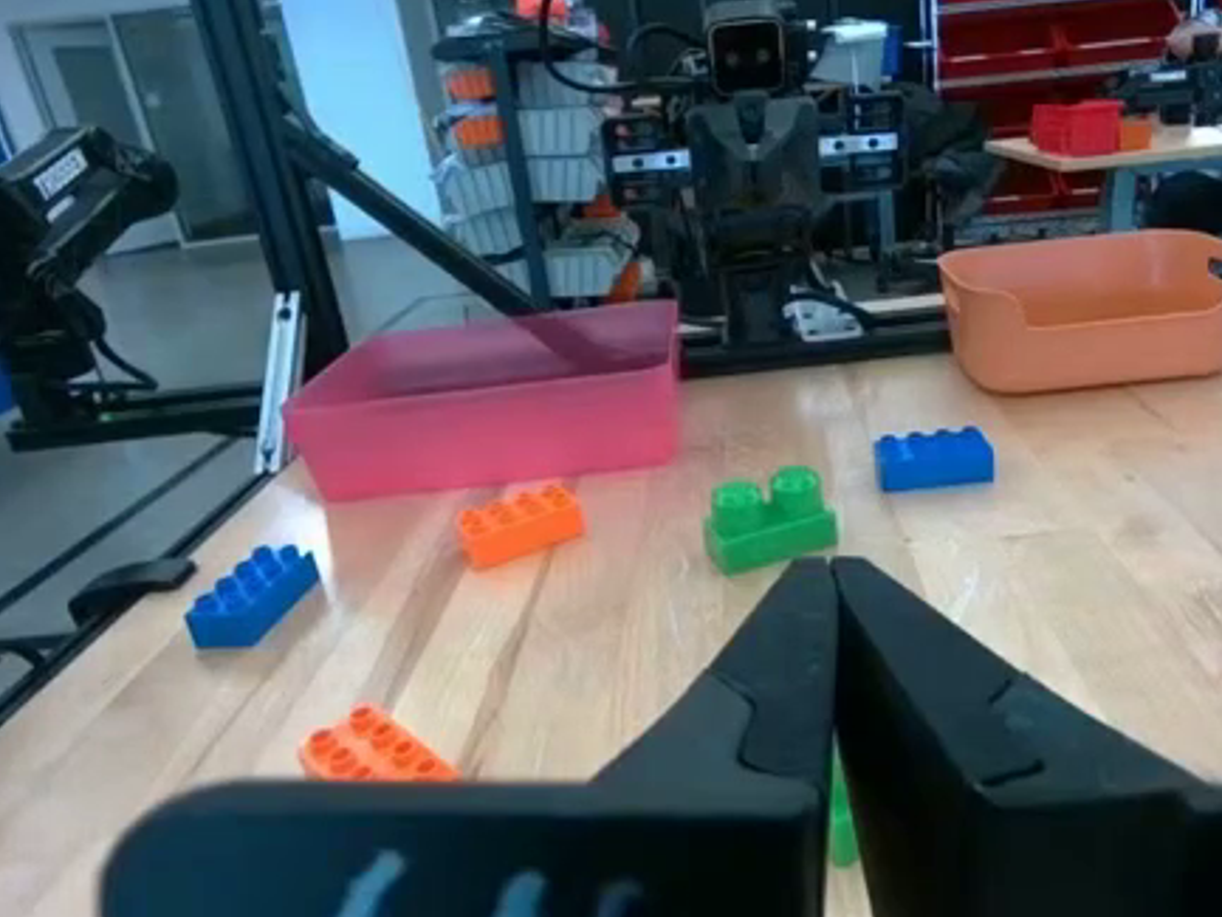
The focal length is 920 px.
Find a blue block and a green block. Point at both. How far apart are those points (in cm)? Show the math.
Blue block: at (235, 613), depth ≈ 42.7 cm
Green block: at (763, 531), depth ≈ 44.8 cm
Gap across the image ≈ 25.2 cm
Depth gap = 44.8 - 42.7 = 2.1 cm
Total distance = √(gap across the image² + depth gap²) = √(25.2² + 2.1²) = 25.3 cm
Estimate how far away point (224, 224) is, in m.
4.386
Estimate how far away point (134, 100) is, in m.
4.181
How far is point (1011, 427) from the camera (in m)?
0.577
